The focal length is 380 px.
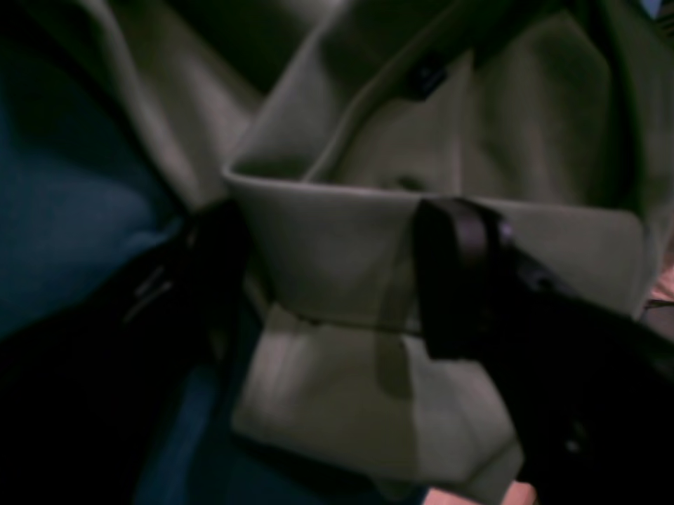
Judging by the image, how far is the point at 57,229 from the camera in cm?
10.3

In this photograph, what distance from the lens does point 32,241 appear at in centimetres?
10.1

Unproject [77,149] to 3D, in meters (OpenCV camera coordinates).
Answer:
(-0.071, -0.028, 0.105)

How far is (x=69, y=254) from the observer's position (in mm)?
104

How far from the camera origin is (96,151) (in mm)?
104

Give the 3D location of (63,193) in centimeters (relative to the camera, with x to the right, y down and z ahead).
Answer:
(-7.4, -1.6, 10.4)

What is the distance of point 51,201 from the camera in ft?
0.34

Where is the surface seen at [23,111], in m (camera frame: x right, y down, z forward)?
(-0.083, -0.037, 0.102)

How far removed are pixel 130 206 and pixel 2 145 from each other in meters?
0.04

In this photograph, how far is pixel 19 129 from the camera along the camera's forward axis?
0.10 m

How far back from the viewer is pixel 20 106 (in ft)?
0.33

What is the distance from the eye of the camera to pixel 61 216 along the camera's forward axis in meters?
0.10

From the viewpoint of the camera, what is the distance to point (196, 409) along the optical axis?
124 millimetres
